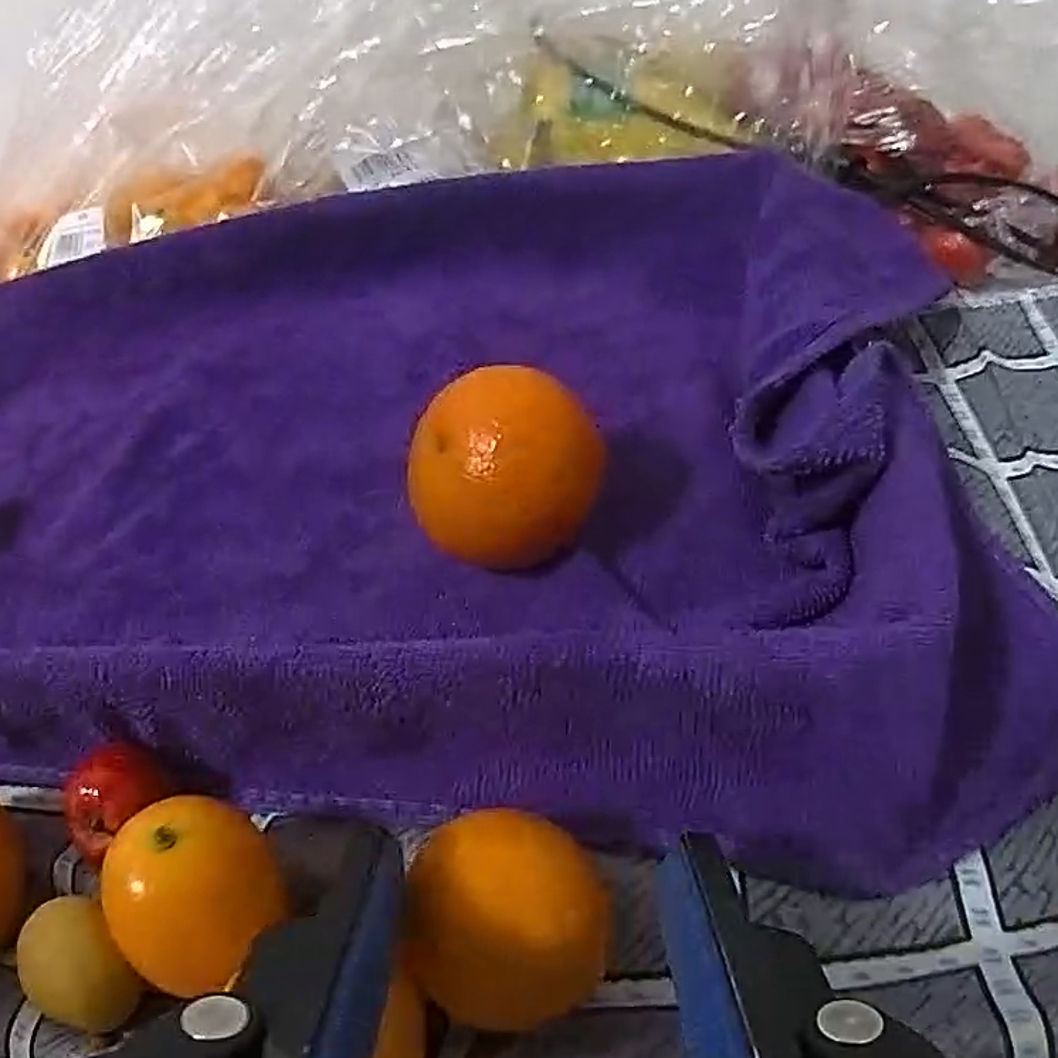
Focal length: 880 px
Would choosing the red fruit near (114, 779) be an error if the request was for whichever of the red fruit near (114, 779) and the orange near (508, 458) is further left in the image?
no

Measuring x from the photo's centre, increasing to the left, is the red fruit near (114, 779)'s horizontal error negative or positive?
positive

After mirroring the image left-to-right, which would appear higher, the red fruit near (114, 779) or the orange near (508, 458)?
the orange

